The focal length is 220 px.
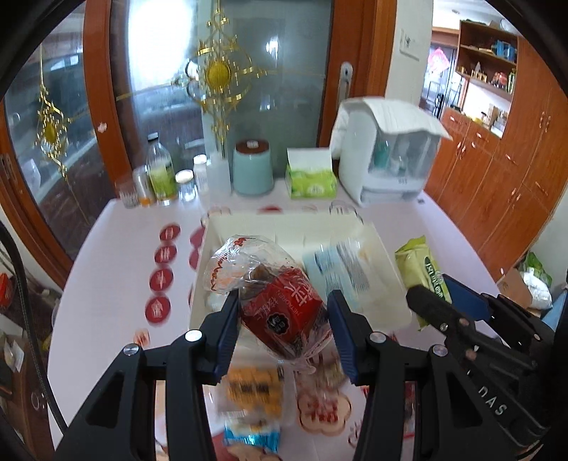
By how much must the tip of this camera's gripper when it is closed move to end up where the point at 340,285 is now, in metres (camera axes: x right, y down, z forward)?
(0.096, 0.040, 0.217)

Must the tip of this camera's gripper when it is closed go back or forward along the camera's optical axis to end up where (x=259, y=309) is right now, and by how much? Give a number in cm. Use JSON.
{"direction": "back", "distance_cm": 2.9}

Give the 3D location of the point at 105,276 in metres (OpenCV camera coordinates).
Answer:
(-0.404, 0.081, 0.372)

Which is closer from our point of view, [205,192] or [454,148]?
[205,192]

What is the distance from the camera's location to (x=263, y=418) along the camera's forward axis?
0.212m

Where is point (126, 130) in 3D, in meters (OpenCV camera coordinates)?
(-0.453, -0.320, 0.453)

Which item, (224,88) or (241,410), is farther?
(224,88)

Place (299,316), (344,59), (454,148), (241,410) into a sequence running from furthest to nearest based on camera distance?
1. (454,148)
2. (344,59)
3. (241,410)
4. (299,316)

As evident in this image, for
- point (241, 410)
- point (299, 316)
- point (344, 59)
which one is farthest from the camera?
point (344, 59)

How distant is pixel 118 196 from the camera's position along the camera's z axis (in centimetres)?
56.2

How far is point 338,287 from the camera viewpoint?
1.139ft

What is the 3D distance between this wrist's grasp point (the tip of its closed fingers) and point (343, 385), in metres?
0.254

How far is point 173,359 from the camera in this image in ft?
0.202

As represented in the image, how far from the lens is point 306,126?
1.943 feet

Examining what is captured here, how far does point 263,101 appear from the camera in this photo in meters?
0.512

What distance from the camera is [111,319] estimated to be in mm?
308

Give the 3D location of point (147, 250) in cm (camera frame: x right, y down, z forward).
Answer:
(-31.0, 2.2, 43.5)

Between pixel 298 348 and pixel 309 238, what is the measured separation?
1.190 feet

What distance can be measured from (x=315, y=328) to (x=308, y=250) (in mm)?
356

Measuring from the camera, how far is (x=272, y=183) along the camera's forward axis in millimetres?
606

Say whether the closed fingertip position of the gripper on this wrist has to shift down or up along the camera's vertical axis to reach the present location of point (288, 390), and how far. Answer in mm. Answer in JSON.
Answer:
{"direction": "down", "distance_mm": 165}

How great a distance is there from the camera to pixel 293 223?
424 millimetres

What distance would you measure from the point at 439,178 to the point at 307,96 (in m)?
1.941

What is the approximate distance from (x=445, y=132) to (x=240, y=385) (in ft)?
2.419

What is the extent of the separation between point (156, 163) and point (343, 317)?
577 mm

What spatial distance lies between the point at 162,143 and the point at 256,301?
0.619 m

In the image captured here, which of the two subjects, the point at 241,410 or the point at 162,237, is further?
the point at 162,237
